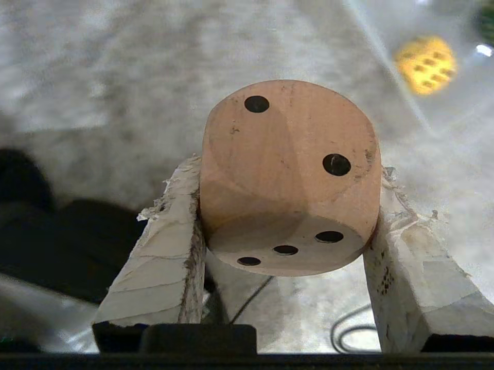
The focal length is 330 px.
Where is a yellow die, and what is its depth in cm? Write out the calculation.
Pixel: (425, 64)
Edges: (403, 77), (451, 52)
Size in the image = √((451 − 403)² + (77 − 52)²) = 54 px
Real size ≈ 5.7 cm
Distance from the camera = focal length × real size / size in the image = 330 × 5.7 / 54 = 34.8 cm
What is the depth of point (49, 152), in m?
0.460
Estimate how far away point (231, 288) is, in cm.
60.2
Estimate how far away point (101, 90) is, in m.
0.420
